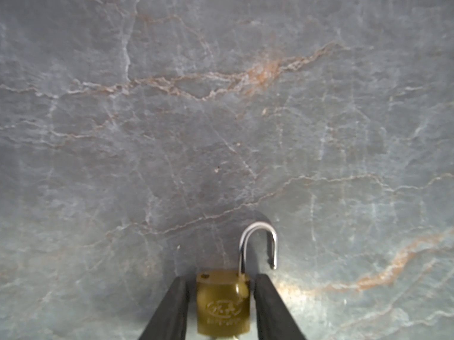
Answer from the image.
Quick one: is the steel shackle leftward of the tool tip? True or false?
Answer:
False.
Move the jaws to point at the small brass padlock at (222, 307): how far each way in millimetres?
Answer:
Just 3 mm to the right and 2 mm down.
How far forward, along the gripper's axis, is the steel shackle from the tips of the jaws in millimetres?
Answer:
The steel shackle is 13 mm ahead.
